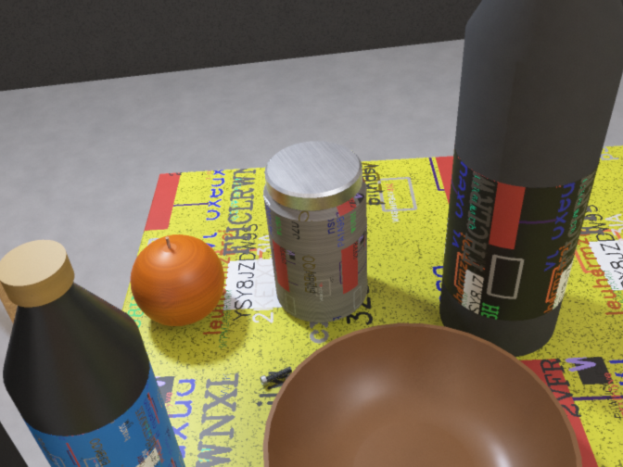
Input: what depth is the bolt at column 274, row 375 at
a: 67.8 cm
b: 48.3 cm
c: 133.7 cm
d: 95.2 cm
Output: b
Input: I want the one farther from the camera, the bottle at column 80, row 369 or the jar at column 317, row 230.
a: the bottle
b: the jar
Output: b
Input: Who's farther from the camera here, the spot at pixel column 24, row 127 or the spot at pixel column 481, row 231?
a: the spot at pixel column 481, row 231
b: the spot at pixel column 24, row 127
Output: b
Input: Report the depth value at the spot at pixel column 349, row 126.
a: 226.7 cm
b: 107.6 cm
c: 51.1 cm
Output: a
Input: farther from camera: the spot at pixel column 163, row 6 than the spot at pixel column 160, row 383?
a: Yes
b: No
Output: a
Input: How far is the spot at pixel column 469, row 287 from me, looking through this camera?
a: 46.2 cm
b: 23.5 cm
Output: a
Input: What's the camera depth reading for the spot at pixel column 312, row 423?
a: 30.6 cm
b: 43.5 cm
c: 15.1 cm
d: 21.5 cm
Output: b
